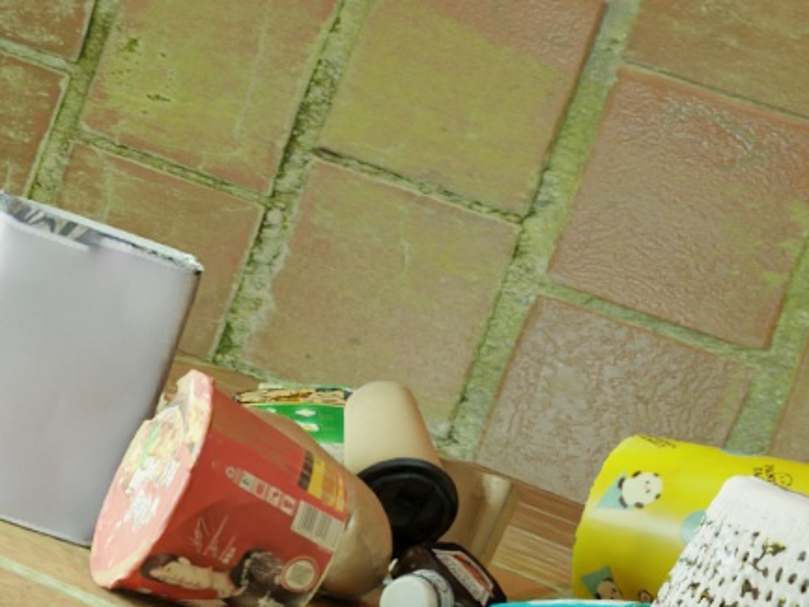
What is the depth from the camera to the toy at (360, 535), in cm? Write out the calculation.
Edge pixels: (276, 413), (357, 601)
Actual span across the line of sight ≈ 14.7 cm
Apparent span = sqrt((357 - 276)^2 + (601 - 413)^2) = 205 px
Focal length ≈ 1710 px
Distance from the camera = focal length * actual span / apparent span = 1710 * 14.7 / 205 = 122.6 cm
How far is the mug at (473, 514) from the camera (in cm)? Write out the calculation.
Edge pixels: (487, 469), (487, 568)
Actual span across the line of sight ≈ 8.0 cm
Apparent span = 568 - 469 = 99 px
Distance from the camera = focal length * actual span / apparent span = 1710 * 8.0 / 99 = 138.2 cm
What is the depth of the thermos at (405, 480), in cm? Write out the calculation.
Edge pixels: (359, 386), (430, 540)
Actual span across the line of sight ≈ 13.3 cm
Apparent span = sqrt((430 - 359)^2 + (540 - 386)^2) = 170 px
Distance from the camera = focal length * actual span / apparent span = 1710 * 13.3 / 170 = 133.8 cm
